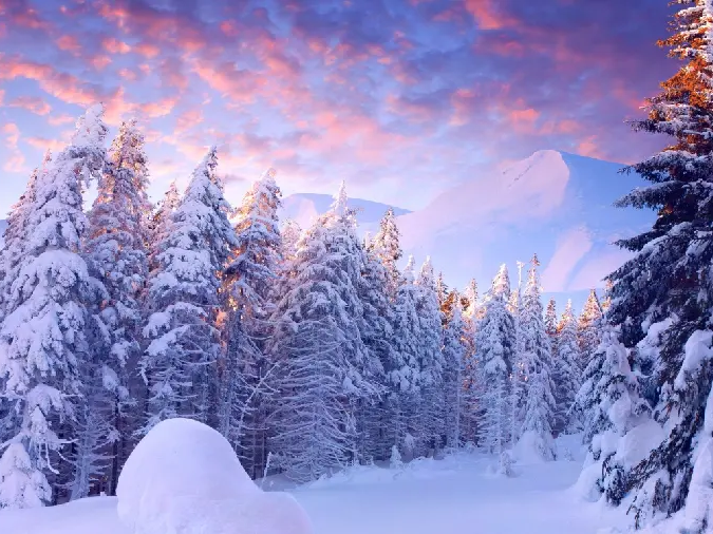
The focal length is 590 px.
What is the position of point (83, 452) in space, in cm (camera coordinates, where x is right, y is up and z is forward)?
(-1045, -711, 2306)

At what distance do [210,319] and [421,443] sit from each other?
27329 millimetres

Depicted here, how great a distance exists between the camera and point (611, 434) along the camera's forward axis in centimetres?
1743

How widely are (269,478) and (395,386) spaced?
10972 millimetres

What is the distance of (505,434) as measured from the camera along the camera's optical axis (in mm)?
53810

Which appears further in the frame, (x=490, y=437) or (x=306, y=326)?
(x=490, y=437)

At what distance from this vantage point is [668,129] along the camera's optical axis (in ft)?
54.5

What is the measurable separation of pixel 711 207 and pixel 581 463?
104ft

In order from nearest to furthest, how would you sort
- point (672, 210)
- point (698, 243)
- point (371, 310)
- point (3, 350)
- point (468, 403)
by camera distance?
1. point (698, 243)
2. point (672, 210)
3. point (3, 350)
4. point (371, 310)
5. point (468, 403)

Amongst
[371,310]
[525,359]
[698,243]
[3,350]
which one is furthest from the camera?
[525,359]

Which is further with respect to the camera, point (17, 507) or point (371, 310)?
point (371, 310)

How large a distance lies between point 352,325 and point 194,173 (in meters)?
10.2

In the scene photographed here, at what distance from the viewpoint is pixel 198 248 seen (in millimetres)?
24036

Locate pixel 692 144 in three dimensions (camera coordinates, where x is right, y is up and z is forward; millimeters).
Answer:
(9538, 3491, 16650)

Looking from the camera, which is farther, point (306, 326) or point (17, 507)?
point (306, 326)

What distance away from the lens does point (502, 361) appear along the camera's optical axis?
4471cm

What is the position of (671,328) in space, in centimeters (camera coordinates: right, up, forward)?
(718, -141, 1338)

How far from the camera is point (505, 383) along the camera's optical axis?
50952mm

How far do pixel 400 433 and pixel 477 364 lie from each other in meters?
14.2

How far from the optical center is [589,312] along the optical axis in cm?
6295

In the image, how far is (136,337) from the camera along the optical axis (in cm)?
2605

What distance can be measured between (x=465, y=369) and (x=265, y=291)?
30.7 metres

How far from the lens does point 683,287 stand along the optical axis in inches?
548
